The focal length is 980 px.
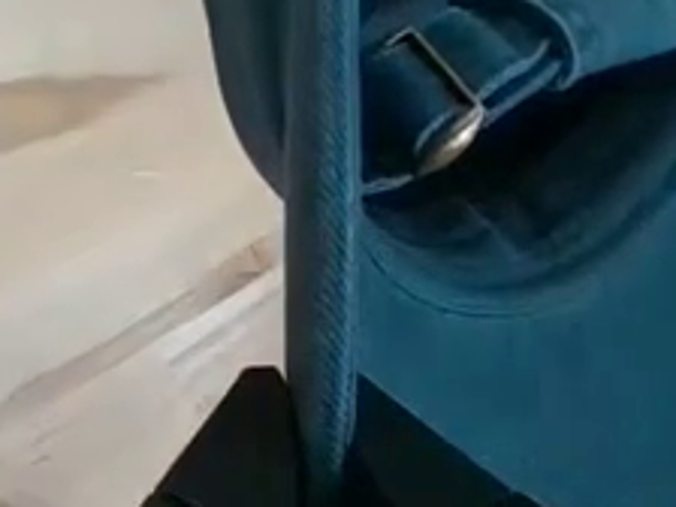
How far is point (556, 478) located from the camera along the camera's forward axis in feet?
0.528

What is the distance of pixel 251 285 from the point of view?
0.453m

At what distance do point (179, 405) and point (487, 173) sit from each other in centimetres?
24.5

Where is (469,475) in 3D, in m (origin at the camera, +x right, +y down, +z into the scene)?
(0.010, 0.018, 0.080)

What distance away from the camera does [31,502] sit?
1.058ft

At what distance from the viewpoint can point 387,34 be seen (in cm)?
14.3

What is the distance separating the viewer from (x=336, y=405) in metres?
0.090

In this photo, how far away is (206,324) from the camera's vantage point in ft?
1.381

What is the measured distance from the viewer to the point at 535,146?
176 millimetres

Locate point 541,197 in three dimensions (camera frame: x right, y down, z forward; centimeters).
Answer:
(3.5, -1.0, 17.7)

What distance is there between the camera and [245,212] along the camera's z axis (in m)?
0.475

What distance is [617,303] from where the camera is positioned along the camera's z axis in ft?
0.596

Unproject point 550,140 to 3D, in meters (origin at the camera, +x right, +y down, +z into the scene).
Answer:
(0.037, -0.020, 0.177)

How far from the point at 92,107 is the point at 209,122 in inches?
2.90
